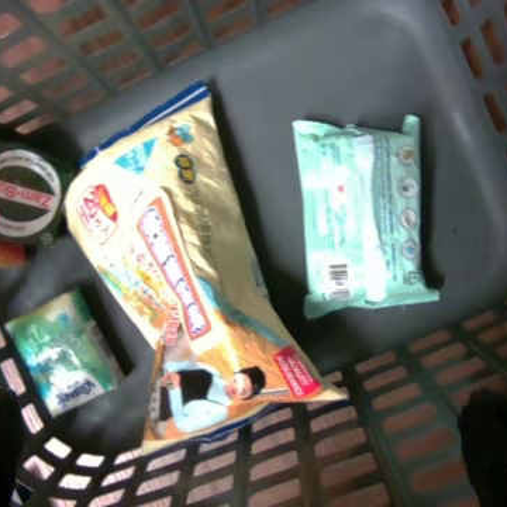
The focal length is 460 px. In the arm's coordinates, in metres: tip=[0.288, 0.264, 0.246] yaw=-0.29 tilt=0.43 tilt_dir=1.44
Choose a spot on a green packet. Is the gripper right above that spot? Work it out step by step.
Green packet: pixel (361, 176)
Where the gripper would land: (257, 302)
Offset right in the image ~ 0.062 m
Offset up in the image ~ 0.076 m
Image right, in the arm's axes = (cos(yaw), sin(yaw)) = (cos(-0.29), sin(-0.29)) = (0.958, -0.286)
Image up, in the arm's axes = (-sin(yaw), cos(yaw)) = (0.286, 0.958)
Move = offset right * image right + offset up * image up = 0.062 * (0.958, -0.286) + 0.076 * (0.286, 0.958) = (0.081, 0.055) m
Goal = tip + move = (0.288, 0.264) + (0.081, 0.055) = (0.369, 0.319) m
Length of the move = sqrt(0.081**2 + 0.055**2) = 0.098 m
Lined up (within 0.02 m)? 0.098 >= 0.02, so no
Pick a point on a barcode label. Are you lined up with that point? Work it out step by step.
Barcode label: pixel (338, 269)
Where the gripper would land: (257, 302)
Offset right in the image ~ 0.050 m
Offset up in the image ~ 0.018 m
Image right, in the arm's axes = (cos(yaw), sin(yaw)) = (cos(-0.29), sin(-0.29)) = (0.958, -0.286)
Image up, in the arm's axes = (-sin(yaw), cos(yaw)) = (0.286, 0.958)
Move = offset right * image right + offset up * image up = 0.050 * (0.958, -0.286) + 0.018 * (0.286, 0.958) = (0.053, 0.003) m
Goal = tip + move = (0.288, 0.264) + (0.053, 0.003) = (0.341, 0.267) m
Length of the move = sqrt(0.053**2 + 0.003**2) = 0.053 m
Lined up (within 0.02 m)? 0.053 >= 0.02, so no
